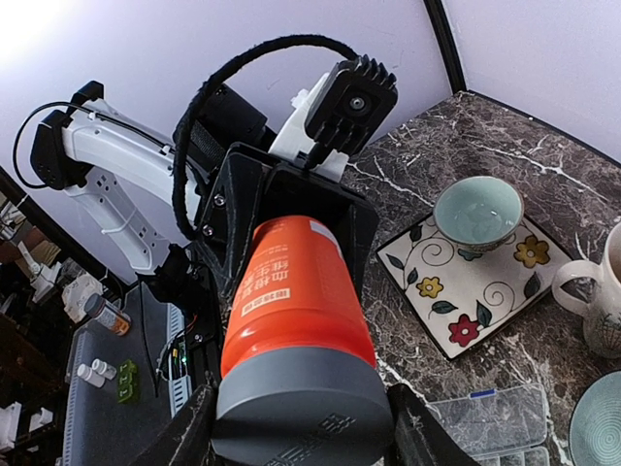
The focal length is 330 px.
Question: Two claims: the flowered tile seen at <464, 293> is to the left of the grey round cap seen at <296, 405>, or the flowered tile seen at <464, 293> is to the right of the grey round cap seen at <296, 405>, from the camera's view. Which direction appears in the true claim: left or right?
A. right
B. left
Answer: A.

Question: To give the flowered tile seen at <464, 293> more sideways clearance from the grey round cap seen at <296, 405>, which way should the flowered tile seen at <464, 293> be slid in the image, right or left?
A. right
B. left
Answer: A.

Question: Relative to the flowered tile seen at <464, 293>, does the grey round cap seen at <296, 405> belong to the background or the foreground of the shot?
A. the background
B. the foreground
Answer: B.

